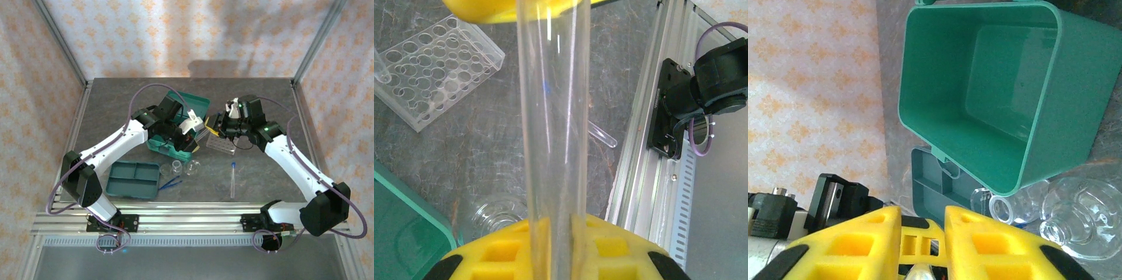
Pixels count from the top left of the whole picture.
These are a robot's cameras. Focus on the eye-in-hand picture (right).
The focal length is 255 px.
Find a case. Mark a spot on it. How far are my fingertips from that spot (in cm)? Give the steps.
Where the fingertips would meet: at (923, 217), depth ≈ 9.3 cm
Case: at (1005, 85), depth ≈ 35.5 cm
Forward = object depth - fingertip depth = 35.5 - 9.3 = 26.2 cm
Right of the fingertips ≈ 11.4 cm
Down from the fingertips ≈ -8.6 cm
Total distance = √(forward² + right² + down²) = √(26.2² + 11.4² + (-8.6)²) = 29.8 cm
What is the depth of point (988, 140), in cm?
33.5
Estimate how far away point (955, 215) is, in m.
0.080
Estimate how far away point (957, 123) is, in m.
0.388
